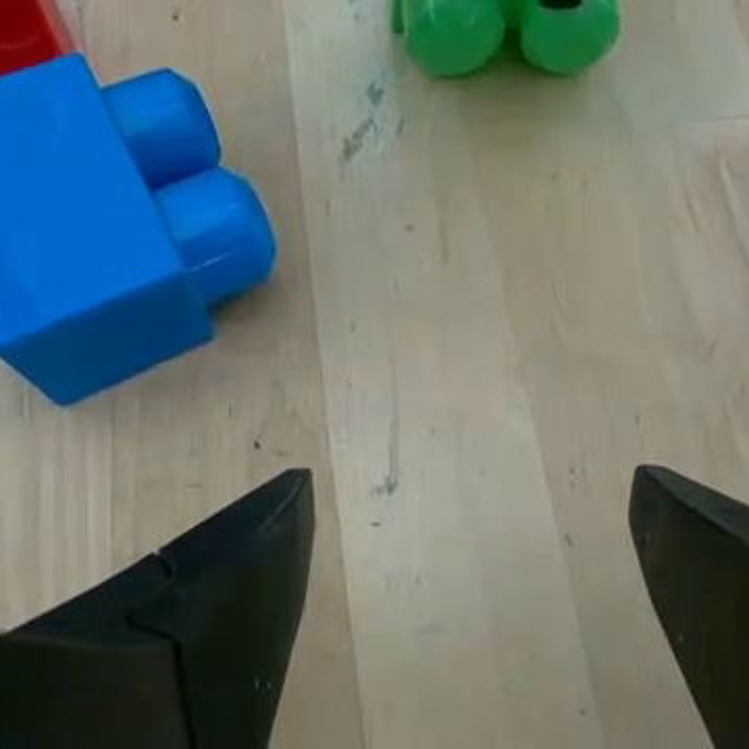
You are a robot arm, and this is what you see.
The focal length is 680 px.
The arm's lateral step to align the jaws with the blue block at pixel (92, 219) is 7 cm left.
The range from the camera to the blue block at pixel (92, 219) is 13 cm.
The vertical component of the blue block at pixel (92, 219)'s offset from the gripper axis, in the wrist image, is 4 cm up.
